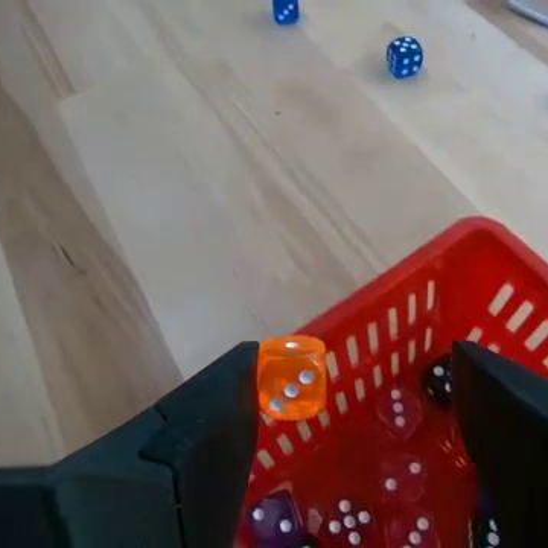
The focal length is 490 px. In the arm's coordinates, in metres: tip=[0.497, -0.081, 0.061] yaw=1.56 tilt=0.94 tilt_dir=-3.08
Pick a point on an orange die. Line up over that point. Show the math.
Orange die: pixel (293, 378)
Going straight down, the gripper lands at: (367, 429)
Offset right in the image ≈ -0.016 m
Offset up in the image ≈ -0.005 m, after correcting for the viewing angle (in raw pixels, the point is above the landing spot)
Image right, in the arm's axes = (cos(yaw), sin(yaw)) = (cos(1.56), sin(1.56)) = (0.011, 1.000)
Image up, in the arm's axes = (-sin(yaw), cos(yaw)) = (-1.000, 0.011)
Move = offset right × image right + offset up × image up = -0.016 × (0.011, 1.000) + (-0.005) × (-1.000, 0.011) = (0.005, -0.016) m
New position = tip + move = (0.497, -0.081) + (0.005, -0.016) = (0.502, -0.097) m
Length of the move = √(0.005² + (-0.016)²) = 0.017 m
Lined up before moving (within 0.02 m)? 0.017 < 0.02, so yes
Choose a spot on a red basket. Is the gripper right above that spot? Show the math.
Red basket: pixel (535, 329)
Going straight down, the gripper lands at: (367, 429)
Offset right in the image ≈ 0.048 m
Offset up in the image ≈ 0.018 m
Image right, in the arm's axes = (cos(yaw), sin(yaw)) = (cos(1.56), sin(1.56)) = (0.011, 1.000)
Image up, in the arm's axes = (-sin(yaw), cos(yaw)) = (-1.000, 0.011)
Move = offset right × image right + offset up × image up = 0.048 × (0.011, 1.000) + 0.018 × (-1.000, 0.011) = (-0.017, 0.048) m
New position = tip + move = (0.497, -0.081) + (-0.017, 0.048) = (0.480, -0.033) m
Length of the move = √((-0.017)² + 0.048²) = 0.051 m
Lined up (within 0.02 m)? 0.051 ≥ 0.02, so no
